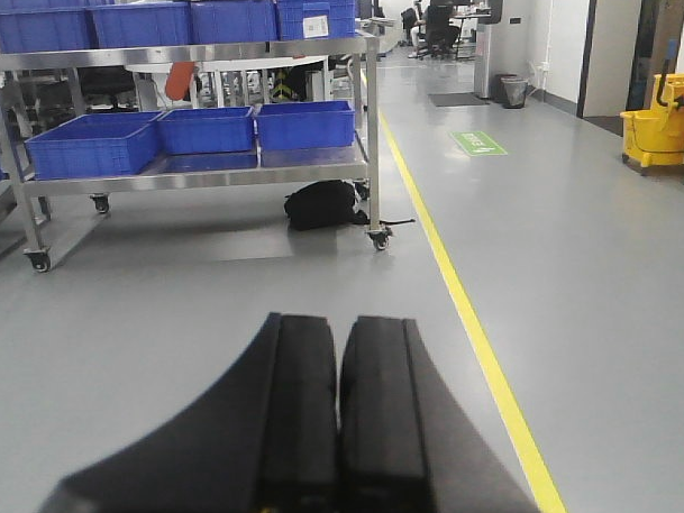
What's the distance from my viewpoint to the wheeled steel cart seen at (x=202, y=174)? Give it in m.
2.169 meters
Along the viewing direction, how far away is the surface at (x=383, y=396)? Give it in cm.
8.9 centimeters
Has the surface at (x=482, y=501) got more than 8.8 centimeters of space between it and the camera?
no
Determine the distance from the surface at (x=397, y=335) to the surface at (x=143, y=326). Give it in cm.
188.8 centimeters
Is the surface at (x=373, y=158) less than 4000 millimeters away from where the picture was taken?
yes
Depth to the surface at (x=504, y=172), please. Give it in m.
3.249 meters
